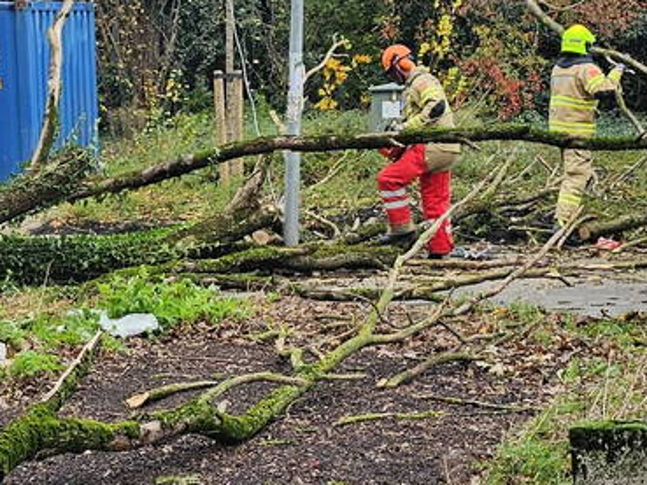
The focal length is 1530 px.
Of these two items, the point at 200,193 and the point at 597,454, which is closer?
the point at 597,454

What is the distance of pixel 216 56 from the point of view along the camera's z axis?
86.0 feet

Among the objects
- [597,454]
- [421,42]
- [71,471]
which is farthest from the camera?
[421,42]

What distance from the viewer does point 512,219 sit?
47.0 ft

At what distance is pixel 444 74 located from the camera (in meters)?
22.5

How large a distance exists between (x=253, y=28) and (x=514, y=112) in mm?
6141

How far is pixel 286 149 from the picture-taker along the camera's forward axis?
945 cm

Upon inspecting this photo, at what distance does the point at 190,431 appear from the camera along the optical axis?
6.16 meters

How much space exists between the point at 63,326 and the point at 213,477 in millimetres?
3228

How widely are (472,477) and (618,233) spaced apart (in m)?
7.31

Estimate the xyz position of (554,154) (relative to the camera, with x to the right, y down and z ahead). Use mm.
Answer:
(2266, -860, 15713)

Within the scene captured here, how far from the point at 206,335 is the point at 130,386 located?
4.64 ft

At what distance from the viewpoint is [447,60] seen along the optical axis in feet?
77.8

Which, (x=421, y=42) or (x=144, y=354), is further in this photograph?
(x=421, y=42)

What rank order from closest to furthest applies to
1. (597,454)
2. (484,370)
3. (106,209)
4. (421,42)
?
(597,454) → (484,370) → (106,209) → (421,42)

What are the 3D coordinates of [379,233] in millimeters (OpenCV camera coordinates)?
(435, -66, 12358)

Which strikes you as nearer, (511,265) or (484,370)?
(484,370)

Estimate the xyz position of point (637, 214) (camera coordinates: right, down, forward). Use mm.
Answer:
(2556, -221, 13111)

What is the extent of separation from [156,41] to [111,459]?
68.8 ft

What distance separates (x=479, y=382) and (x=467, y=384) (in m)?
0.09

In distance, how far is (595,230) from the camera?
12608 mm

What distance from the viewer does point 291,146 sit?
928cm

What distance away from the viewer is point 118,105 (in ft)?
85.7
